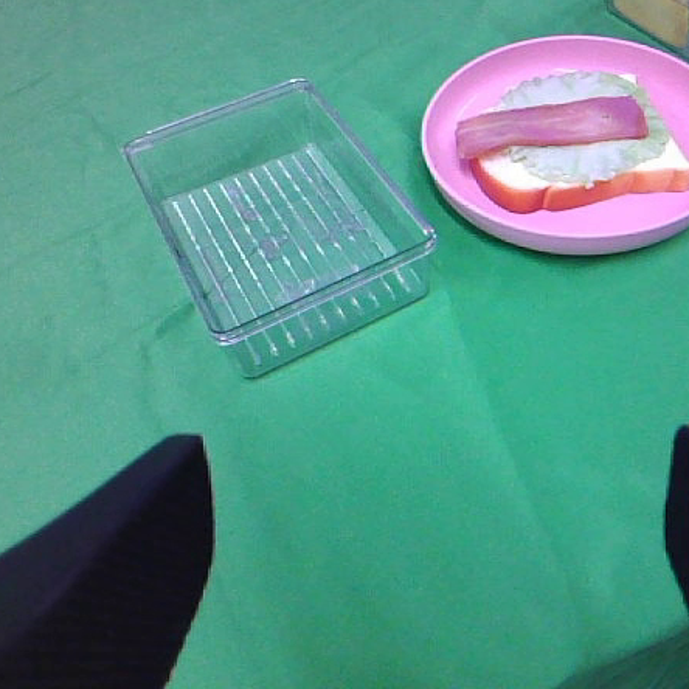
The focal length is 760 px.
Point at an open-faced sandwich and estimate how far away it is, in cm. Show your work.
Position in the image: (574, 138)
Edges: (462, 157), (664, 125)
Apparent size = √((664 − 462)² + (157 − 125)²) = 205 px
Physical size ≈ 13.7 cm
Depth = focal length × physical size ÷ apparent size = 760 × 13.7 ÷ 205 = 50.8 cm
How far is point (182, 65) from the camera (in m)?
0.641
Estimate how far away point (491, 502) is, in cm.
37.5
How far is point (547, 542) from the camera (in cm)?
36.1
